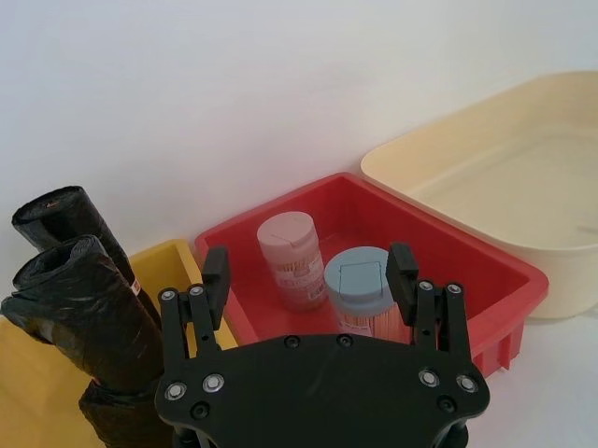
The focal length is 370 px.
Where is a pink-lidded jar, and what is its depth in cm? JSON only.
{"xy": [287, 254], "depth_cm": 30.3}
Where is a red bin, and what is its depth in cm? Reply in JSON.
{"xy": [508, 280], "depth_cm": 24.7}
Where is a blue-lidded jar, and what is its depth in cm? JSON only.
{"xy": [361, 286], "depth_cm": 23.6}
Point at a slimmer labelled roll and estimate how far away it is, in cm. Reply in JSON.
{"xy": [59, 212], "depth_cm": 24.9}
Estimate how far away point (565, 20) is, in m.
0.506
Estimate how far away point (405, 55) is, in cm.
41.6
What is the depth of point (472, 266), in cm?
27.3
